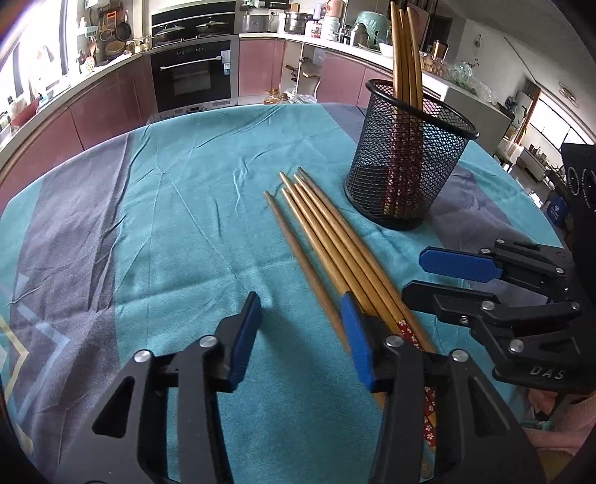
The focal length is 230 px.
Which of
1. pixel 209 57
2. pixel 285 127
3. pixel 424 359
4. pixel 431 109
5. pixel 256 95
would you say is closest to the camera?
pixel 424 359

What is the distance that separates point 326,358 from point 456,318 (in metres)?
0.07

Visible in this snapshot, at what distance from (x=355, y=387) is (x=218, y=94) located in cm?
229.7

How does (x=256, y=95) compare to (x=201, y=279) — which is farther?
(x=256, y=95)

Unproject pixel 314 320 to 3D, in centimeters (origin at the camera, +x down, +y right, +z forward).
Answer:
(4.3, 0.8, 11.8)

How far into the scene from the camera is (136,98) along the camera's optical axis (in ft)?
4.05

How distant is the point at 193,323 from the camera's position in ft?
0.35

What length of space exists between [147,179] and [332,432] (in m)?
0.23

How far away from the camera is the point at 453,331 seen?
0.12 meters

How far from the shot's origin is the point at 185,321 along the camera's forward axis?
0.11 meters

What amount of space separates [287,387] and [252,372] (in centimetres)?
1.9

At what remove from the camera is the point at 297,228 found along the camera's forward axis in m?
0.16

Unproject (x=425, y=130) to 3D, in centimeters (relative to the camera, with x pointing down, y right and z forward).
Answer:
(-6.2, 7.0, 10.4)

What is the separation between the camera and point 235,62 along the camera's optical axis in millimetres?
1505

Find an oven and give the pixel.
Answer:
(194,80)

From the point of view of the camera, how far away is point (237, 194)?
0.556ft

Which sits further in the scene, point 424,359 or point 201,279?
point 201,279

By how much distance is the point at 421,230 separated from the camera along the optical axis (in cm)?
16.9

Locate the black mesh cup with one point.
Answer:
(405, 156)
